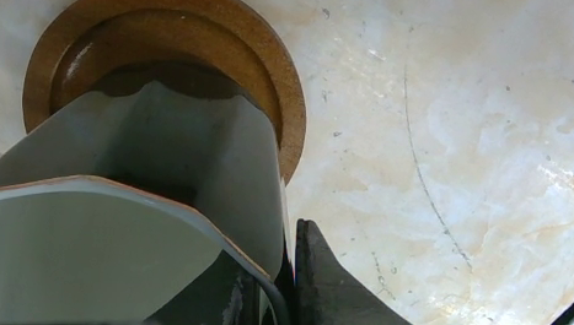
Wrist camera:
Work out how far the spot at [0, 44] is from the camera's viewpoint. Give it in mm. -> About 201 millimeters.
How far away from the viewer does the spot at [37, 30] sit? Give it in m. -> About 0.199 meters.
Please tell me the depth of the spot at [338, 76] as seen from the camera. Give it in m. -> About 0.212 meters.
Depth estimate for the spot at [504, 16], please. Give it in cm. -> About 20.4 centimeters.
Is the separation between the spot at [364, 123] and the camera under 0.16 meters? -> Nope.
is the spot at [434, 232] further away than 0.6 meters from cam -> Nope.
